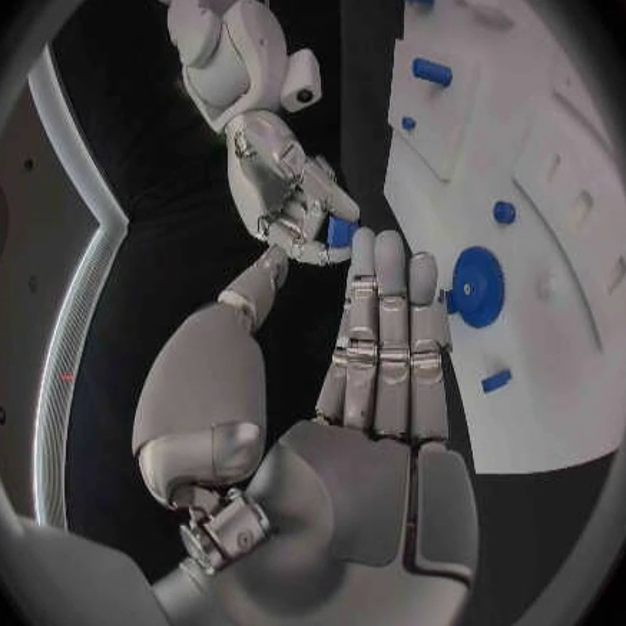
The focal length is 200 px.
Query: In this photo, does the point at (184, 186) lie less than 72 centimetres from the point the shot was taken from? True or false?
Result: false
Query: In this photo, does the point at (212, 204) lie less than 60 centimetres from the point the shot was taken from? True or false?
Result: false
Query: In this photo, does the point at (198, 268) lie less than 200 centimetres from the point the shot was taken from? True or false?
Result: true
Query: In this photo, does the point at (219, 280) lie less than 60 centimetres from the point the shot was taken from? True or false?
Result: false
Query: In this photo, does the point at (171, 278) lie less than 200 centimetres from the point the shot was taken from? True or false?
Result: true
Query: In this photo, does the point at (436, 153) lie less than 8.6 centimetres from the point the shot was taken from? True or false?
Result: false
